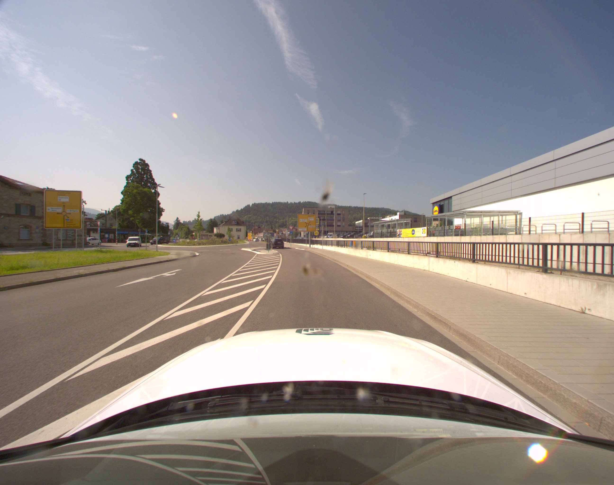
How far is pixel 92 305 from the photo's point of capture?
5.70 m

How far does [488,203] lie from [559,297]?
2634 cm

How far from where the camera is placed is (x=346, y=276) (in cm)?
979

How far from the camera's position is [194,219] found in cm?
4868

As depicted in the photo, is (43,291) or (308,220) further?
(308,220)

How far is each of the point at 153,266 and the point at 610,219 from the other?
2969cm

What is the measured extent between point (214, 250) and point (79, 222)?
13.7 metres

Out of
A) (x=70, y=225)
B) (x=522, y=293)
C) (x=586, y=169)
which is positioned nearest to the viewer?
(x=522, y=293)

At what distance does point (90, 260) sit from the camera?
15251mm

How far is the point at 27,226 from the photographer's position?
35.5 meters

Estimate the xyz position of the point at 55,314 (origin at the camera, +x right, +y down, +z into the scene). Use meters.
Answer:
(-5.58, 1.58, 5.01)

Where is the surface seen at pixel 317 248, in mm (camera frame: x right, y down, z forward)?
(846, 1056, 32231)

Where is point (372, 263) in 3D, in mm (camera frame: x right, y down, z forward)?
(3613, 1330, 13645)

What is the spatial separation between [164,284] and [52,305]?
9.47 feet

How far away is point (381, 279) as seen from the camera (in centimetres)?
819

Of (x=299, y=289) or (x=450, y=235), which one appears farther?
(x=450, y=235)

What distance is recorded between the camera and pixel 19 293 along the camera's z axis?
7260 mm

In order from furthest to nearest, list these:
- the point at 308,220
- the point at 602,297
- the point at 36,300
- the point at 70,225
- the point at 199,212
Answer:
1. the point at 199,212
2. the point at 308,220
3. the point at 70,225
4. the point at 36,300
5. the point at 602,297

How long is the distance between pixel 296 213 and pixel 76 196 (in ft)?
85.7

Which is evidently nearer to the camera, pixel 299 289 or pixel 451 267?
pixel 299 289

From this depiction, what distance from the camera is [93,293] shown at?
706cm

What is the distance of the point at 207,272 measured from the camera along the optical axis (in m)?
11.6

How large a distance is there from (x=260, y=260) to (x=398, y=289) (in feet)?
46.0
